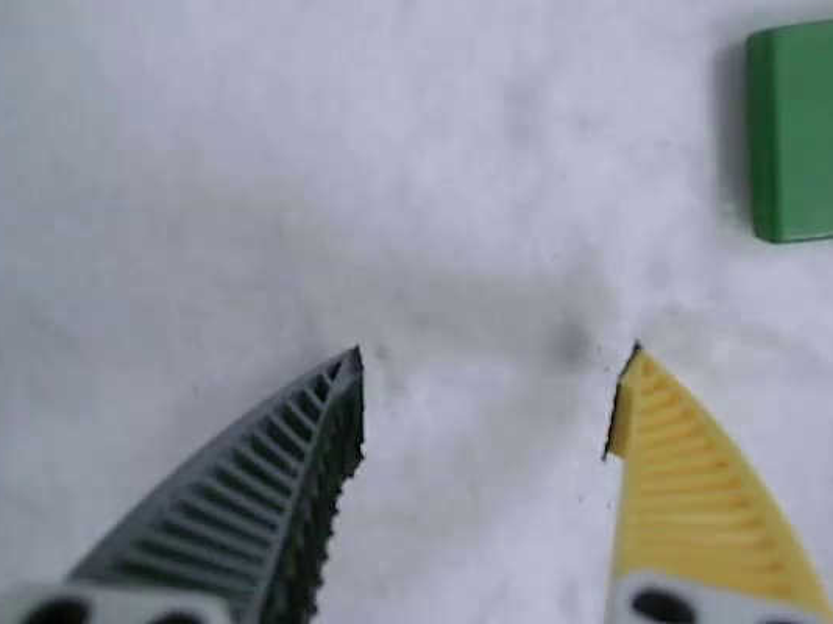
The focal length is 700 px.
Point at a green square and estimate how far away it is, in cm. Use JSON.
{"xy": [825, 130], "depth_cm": 11.5}
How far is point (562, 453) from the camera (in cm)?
13.6
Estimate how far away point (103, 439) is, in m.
0.140
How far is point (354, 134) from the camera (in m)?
0.127
